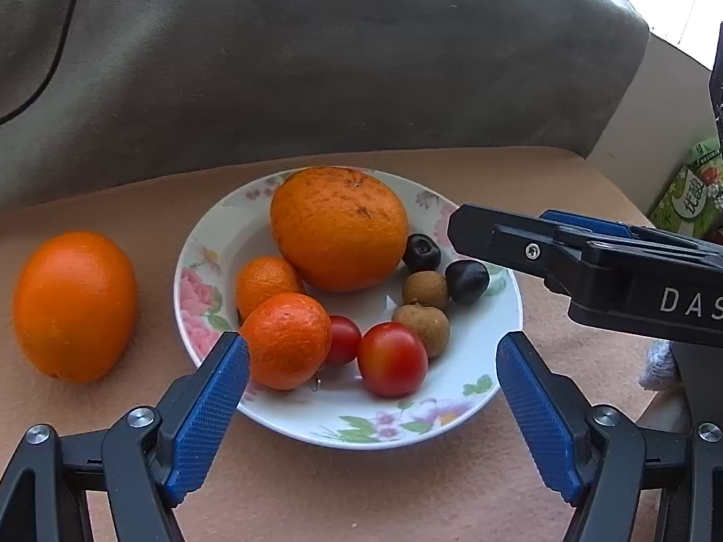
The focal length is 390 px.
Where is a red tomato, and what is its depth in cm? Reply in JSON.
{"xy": [393, 356], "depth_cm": 16.1}
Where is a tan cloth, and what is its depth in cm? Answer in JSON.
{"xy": [436, 539], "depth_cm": 12.9}
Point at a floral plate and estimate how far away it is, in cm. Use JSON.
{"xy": [336, 415], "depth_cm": 14.9}
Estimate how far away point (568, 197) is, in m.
0.338
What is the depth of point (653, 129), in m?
0.468
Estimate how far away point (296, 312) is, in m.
0.145
